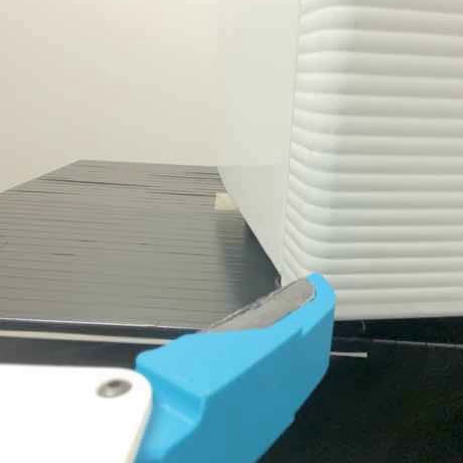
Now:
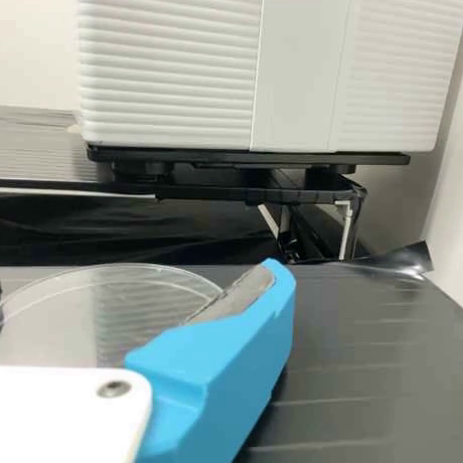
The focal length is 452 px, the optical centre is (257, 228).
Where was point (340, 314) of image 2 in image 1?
out of view
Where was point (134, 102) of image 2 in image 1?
[385, 257]
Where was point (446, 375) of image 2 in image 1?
out of view
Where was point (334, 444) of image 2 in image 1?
out of view
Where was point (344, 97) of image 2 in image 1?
out of view
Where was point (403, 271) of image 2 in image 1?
out of view
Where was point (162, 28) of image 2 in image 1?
[448, 143]
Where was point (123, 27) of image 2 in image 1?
[387, 147]
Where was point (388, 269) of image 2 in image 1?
out of view
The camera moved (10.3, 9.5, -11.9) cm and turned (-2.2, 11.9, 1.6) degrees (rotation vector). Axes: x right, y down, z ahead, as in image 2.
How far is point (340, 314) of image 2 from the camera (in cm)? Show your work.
Same point in image 1: out of view, so can't triangulate
Depth ~ 20.9 cm
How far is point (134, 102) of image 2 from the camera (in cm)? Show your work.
Same point in image 1: (385, 257)
Lens distortion: small
With the camera's turn undone = (385, 257) rotated by (2.2, -11.9, -1.6) degrees = (288, 237)
Disparity in x = 288 - 134 = 154 px
Pixels from centre = 288 - 257 = 31 px
Depth = (focal length * move right - pixels from centre * move ahead) / disparity = (452 * 10.3 - 31 * (-11.9)) / 154 = (4655.6 - (-368.9)) / 154 = 5024.5 / 154 = 32.6 cm
